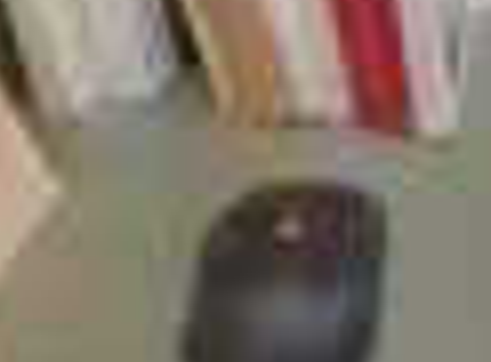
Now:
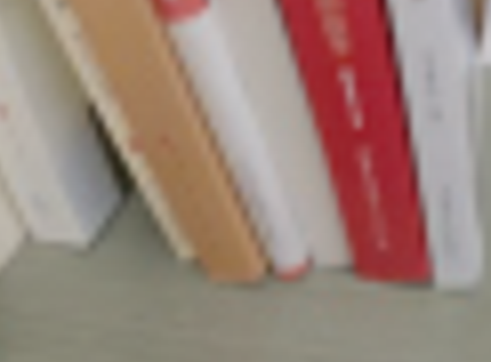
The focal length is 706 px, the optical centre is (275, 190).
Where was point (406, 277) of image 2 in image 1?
[395, 125]
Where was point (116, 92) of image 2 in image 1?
out of view
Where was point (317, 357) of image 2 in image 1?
[322, 174]
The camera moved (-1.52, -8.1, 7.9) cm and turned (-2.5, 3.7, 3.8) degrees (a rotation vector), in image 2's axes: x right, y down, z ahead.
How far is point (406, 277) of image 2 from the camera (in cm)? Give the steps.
Same point in image 1: (395, 125)
Lens distortion: small
Without the rotation = (395, 125) rotated by (2.5, -3.7, -3.8) degrees = (344, 88)
Shift in y = 88 - 277 = -189 px
Pixels from centre = 88 - 190 = -102 px
Depth = (focal length * move down - pixels from centre * move ahead) / shift = (706 * (-8.1) - (-102) * 7.9) / (-189) = (-5718.6 - (-805.8)) / (-189) = -4912.8 / (-189) = 26.0 cm
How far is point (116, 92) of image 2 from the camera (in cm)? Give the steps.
Same point in image 1: out of view, so can't triangulate
Depth ~ 21.4 cm
